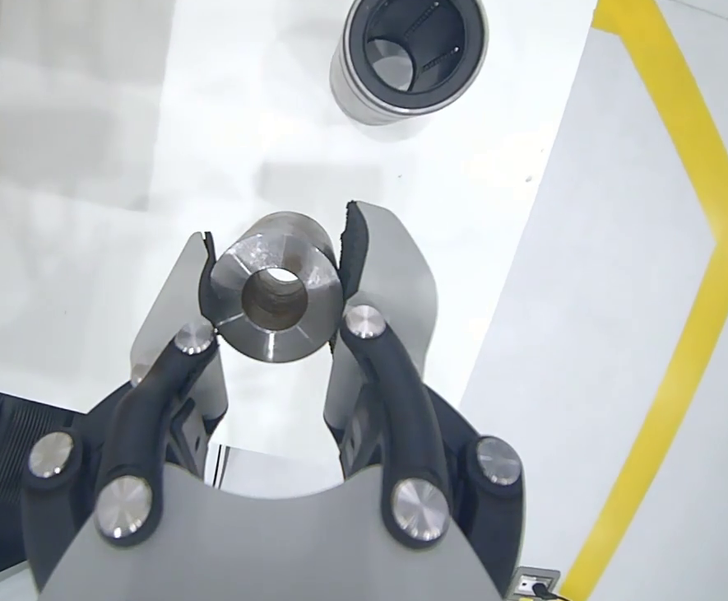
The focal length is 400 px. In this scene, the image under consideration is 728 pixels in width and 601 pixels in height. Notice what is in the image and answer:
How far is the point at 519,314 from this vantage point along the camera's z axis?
913 mm

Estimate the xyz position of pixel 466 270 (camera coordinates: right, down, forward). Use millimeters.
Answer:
(56, -17, 236)

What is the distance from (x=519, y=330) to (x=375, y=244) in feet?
2.90

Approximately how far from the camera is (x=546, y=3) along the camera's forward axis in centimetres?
18.8

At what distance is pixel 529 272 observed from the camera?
88.1 cm

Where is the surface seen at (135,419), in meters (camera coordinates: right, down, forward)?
(-0.043, 0.023, 0.070)

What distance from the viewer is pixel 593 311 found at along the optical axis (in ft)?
3.04

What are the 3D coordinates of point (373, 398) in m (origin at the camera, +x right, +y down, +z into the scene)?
(0.001, 0.020, 0.084)

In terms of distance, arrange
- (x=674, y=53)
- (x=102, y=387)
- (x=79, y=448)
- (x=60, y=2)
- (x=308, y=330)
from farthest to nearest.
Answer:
(x=674, y=53) → (x=102, y=387) → (x=60, y=2) → (x=308, y=330) → (x=79, y=448)

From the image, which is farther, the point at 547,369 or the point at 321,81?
the point at 547,369

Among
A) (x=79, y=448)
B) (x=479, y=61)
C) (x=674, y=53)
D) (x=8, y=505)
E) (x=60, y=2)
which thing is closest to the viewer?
(x=79, y=448)

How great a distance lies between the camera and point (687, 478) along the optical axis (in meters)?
1.11

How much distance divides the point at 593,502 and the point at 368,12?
1.27 m

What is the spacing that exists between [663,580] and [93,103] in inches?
65.95

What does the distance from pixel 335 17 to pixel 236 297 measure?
16.2 cm

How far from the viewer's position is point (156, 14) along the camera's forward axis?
6.44 inches

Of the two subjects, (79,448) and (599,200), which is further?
(599,200)

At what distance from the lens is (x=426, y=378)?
259mm

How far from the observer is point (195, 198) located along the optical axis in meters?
0.20

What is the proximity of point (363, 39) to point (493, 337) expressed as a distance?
86.0cm

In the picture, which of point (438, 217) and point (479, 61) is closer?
point (479, 61)

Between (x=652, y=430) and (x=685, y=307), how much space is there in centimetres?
30.4

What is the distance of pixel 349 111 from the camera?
7.28 inches
